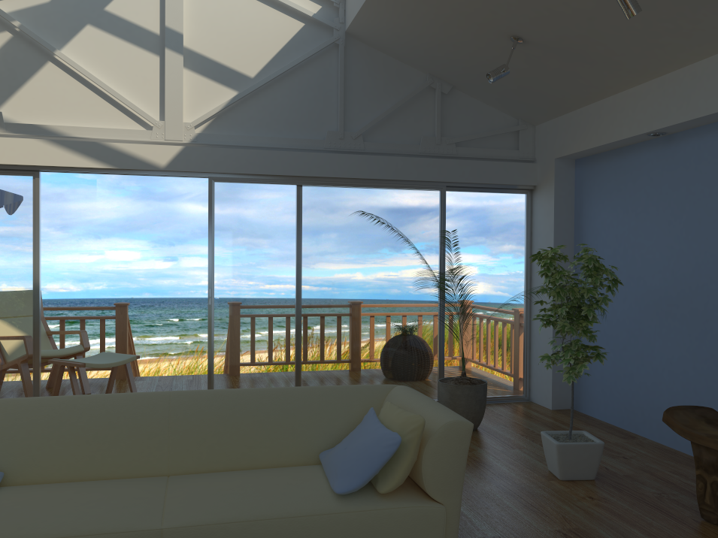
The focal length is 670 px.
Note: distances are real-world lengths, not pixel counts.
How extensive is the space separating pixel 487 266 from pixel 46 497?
4352mm

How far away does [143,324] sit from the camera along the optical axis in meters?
11.6

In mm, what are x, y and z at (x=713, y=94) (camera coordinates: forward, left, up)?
(4005, -2144, 1056)

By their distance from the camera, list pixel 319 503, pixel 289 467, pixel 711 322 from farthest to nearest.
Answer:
pixel 711 322 > pixel 289 467 > pixel 319 503

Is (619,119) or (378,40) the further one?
(378,40)

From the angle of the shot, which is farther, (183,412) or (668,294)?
(668,294)

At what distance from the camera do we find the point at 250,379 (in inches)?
219

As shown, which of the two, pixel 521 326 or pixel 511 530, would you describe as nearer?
pixel 511 530

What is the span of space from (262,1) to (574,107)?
8.94ft

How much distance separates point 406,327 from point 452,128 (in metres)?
1.84

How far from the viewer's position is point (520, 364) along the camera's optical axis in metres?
6.21

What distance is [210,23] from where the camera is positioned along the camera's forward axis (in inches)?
216

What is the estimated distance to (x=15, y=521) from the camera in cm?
237

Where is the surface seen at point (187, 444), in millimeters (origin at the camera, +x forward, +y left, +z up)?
(3024, 776, -795)

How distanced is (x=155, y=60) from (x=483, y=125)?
288 centimetres

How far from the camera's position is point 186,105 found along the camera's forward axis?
5445 millimetres

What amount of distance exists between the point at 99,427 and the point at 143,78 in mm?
3318

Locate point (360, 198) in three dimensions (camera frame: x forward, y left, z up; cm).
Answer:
(577, -1, 61)

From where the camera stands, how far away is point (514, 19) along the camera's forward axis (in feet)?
14.7

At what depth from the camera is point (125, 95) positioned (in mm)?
5334

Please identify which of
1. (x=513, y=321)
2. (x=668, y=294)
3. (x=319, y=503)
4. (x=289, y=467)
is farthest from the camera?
(x=513, y=321)

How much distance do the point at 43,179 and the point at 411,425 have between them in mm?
10113

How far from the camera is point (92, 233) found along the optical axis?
37.2 feet
